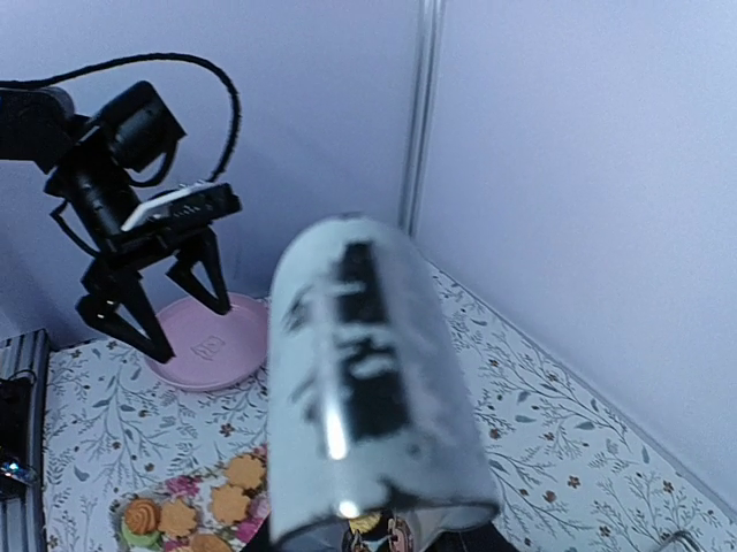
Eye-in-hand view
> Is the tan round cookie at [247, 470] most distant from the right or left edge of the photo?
Right.
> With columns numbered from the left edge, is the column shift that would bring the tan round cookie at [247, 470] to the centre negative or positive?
Positive.
